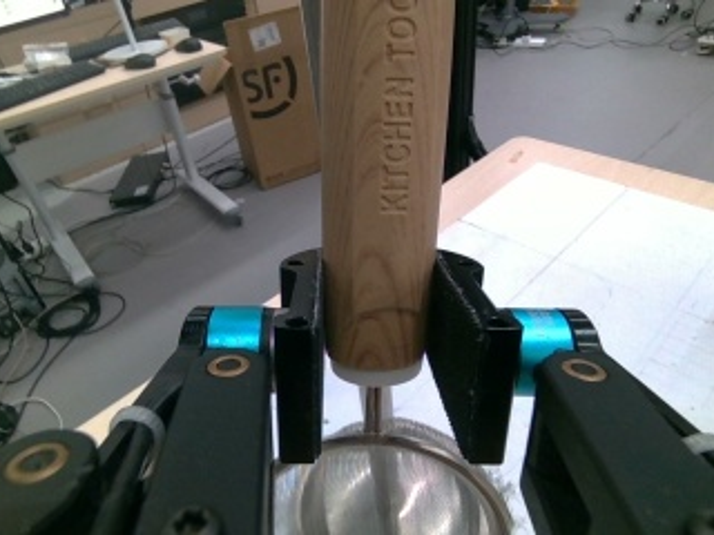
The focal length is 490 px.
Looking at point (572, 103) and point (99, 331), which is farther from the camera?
point (572, 103)

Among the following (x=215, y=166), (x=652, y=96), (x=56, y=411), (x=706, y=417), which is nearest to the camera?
(x=706, y=417)

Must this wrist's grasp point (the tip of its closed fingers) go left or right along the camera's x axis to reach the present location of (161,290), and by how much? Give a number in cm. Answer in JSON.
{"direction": "left", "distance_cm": 64.1}

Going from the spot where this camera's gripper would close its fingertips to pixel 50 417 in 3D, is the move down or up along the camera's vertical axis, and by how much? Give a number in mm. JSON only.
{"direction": "down", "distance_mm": 378}

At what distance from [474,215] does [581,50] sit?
9.484 feet

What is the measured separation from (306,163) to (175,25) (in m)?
0.702

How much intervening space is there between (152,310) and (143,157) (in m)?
1.080

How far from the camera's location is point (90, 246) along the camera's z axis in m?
1.775

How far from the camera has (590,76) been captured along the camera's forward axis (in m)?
2.634

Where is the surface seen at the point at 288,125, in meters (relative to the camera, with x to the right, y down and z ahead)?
(-0.271, -0.560, 1.903)

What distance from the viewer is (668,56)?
8.994ft

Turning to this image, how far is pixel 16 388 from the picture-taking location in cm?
126.6

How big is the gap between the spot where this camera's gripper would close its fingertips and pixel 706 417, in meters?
0.409

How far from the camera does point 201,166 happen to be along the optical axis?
2.206 m

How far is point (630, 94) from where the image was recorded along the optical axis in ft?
7.890

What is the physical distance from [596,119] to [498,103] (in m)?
0.469

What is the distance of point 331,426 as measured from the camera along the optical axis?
416 mm

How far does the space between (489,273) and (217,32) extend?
2.219 m

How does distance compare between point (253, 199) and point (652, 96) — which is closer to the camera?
point (253, 199)

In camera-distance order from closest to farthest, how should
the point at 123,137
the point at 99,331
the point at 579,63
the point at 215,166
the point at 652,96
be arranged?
the point at 99,331, the point at 123,137, the point at 215,166, the point at 652,96, the point at 579,63

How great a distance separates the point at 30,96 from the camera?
1238 mm

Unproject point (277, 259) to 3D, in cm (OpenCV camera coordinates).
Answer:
(-26.9, -2.6, 162.3)

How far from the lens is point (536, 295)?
518 millimetres

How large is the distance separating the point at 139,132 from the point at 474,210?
1.569 m

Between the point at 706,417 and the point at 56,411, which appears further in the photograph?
the point at 56,411

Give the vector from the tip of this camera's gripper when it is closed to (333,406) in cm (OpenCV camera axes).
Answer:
(-2.5, 11.6, 31.6)

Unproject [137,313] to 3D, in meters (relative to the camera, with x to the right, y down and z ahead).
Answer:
(-0.687, 0.143, 1.473)
